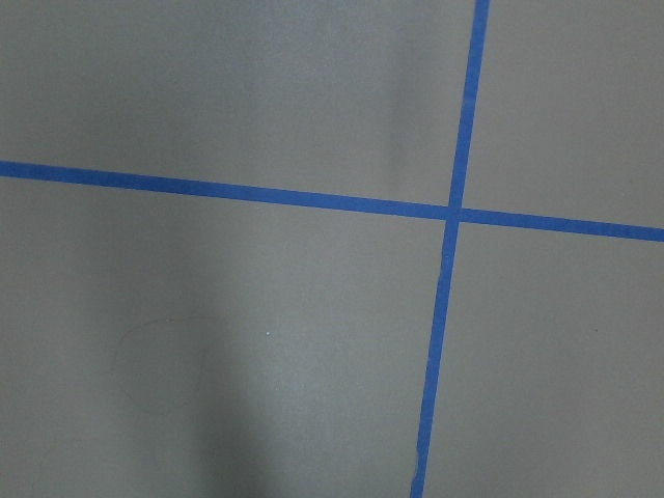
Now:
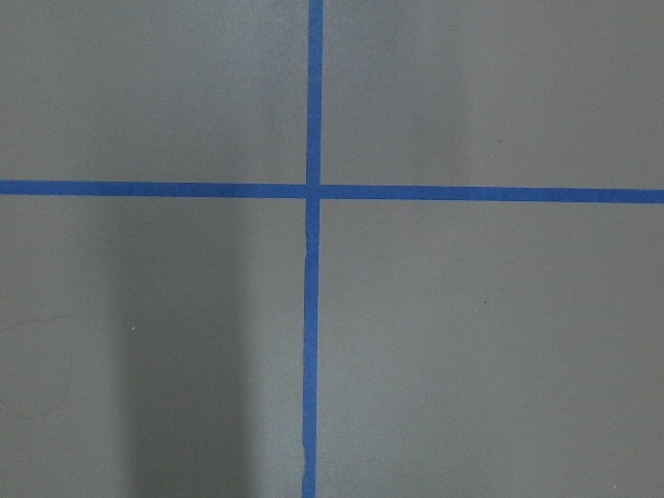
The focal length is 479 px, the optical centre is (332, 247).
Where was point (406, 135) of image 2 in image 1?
[547, 166]
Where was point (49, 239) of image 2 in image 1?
[191, 240]
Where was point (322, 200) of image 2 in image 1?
[461, 223]
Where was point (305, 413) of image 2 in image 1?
[421, 422]
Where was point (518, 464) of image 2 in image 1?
[603, 475]
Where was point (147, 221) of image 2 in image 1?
[291, 230]
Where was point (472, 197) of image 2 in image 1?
[599, 232]
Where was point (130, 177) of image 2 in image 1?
[277, 185]
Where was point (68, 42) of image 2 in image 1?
[226, 38]
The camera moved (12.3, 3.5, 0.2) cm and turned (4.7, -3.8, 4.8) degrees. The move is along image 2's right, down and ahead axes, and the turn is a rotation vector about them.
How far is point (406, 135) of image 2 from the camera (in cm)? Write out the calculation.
Same point in image 1: (547, 166)
Lens distortion: small
With the camera's turn undone = (547, 166) rotated by (-4.7, 3.8, -4.8) degrees = (577, 185)
Shift in x = 577 - 406 = 171 px
Pixels from centre = 577 - 332 = 245 px
Depth = (focal length · move right - pixels from centre · move ahead) / shift = (479 · 12.3 - 245 · 0.2) / 171 = (5891.7 - 49) / 171 = 5842.7 / 171 = 34.2 cm
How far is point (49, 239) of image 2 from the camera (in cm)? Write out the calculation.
Same point in image 1: (191, 240)
Lens distortion: small
With the camera's turn undone = (191, 240) rotated by (-4.7, 3.8, -4.8) degrees = (226, 289)
Shift in x = 226 - 49 = 177 px
Pixels from centre = 226 - 332 = -106 px
Depth = (focal length · move right - pixels from centre · move ahead) / shift = (479 · 12.3 - (-106) · 0.2) / 177 = (5891.7 - (-21.2)) / 177 = 5912.9 / 177 = 33.4 cm
